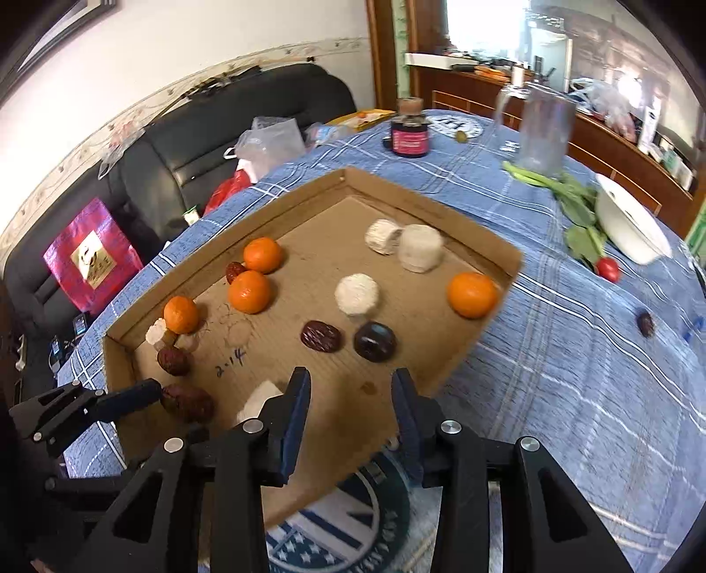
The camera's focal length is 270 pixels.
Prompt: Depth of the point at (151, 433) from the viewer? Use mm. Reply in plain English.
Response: The point at (151, 433) is at a depth of 150 mm.

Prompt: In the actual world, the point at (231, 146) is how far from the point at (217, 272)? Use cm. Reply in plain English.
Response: The distance separating the point at (231, 146) and the point at (217, 272) is roughly 88.6 cm.

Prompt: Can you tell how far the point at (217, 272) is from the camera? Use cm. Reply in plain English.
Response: The depth of the point at (217, 272) is 23.2 cm.

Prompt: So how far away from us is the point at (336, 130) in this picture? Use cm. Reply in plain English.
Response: The estimated depth of the point at (336, 130) from the camera is 81.9 cm.

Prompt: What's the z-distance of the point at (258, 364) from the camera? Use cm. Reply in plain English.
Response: From where the picture was taken, the point at (258, 364) is about 18.0 cm away.

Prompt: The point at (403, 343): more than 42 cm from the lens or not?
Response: No.

